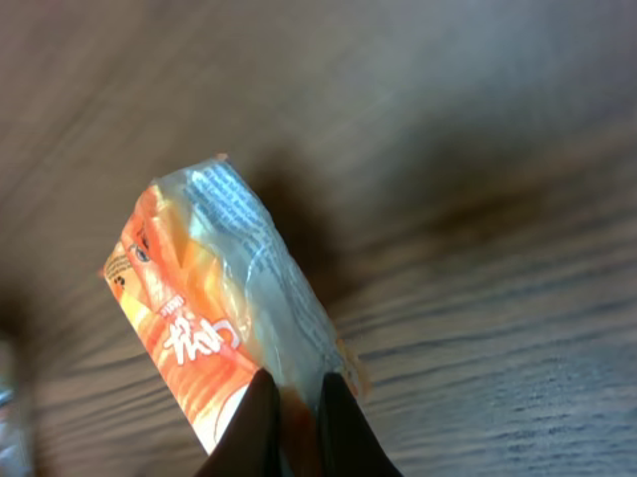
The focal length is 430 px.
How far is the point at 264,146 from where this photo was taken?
0.458ft

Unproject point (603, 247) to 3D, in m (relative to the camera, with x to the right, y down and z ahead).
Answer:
(0.074, 0.002, 0.113)

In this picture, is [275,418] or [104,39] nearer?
[275,418]

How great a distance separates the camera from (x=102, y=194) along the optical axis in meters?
0.167

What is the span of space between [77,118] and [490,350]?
168mm

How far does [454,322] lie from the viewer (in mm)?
130

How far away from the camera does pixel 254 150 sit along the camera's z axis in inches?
5.55

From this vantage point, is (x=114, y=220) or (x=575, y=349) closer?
(x=575, y=349)

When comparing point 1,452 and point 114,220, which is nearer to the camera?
point 114,220

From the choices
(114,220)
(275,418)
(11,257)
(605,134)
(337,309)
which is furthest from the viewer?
(11,257)

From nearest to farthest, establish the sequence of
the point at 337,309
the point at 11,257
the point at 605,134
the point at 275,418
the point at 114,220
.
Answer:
the point at 275,418 → the point at 605,134 → the point at 337,309 → the point at 114,220 → the point at 11,257

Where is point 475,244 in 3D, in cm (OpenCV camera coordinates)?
(4.5, 0.2, 12.3)

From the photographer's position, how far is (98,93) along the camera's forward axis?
158 mm

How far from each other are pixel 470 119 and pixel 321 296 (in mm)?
70

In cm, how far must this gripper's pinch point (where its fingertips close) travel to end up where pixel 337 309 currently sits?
4.9

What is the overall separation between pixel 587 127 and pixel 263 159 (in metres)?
0.092

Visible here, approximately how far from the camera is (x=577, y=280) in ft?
0.382

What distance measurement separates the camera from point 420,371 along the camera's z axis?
0.137 m

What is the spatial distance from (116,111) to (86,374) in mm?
117

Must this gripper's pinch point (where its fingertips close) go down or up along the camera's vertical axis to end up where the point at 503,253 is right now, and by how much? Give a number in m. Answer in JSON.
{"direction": "up", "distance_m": 0.030}

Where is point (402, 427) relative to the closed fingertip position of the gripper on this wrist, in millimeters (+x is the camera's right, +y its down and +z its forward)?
(29, 28, 48)

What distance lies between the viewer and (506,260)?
0.121 metres

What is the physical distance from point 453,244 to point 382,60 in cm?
5.6

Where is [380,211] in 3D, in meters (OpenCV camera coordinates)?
(0.019, -0.008, 0.131)

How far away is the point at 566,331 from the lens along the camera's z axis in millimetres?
120

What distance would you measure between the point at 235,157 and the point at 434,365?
9.3 centimetres

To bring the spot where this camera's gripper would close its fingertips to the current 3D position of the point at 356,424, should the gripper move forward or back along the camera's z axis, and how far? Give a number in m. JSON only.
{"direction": "back", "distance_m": 0.026}
